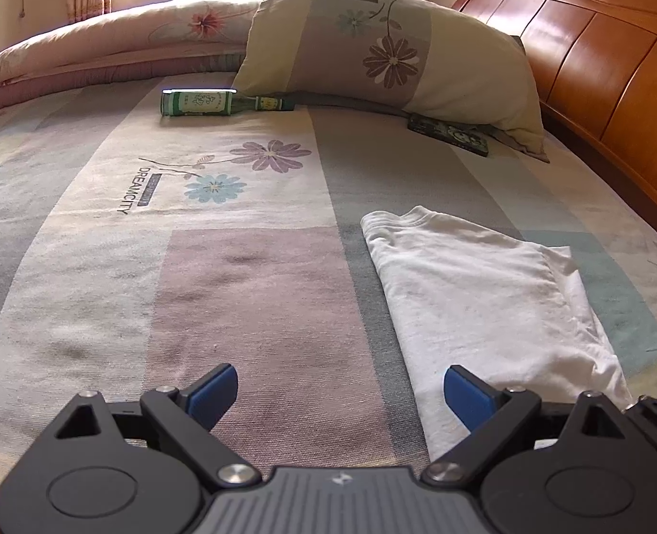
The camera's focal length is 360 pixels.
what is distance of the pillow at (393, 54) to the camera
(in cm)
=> Estimated at 57.5 centimetres.
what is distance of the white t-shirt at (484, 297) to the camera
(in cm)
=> Estimated at 29.2 centimetres.
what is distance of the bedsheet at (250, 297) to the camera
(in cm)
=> Estimated at 28.6 centimetres.
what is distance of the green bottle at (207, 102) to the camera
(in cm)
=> Estimated at 54.6 centimetres.
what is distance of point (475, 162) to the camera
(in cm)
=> Estimated at 56.2 centimetres.
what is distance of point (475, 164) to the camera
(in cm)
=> Estimated at 55.4 centimetres.
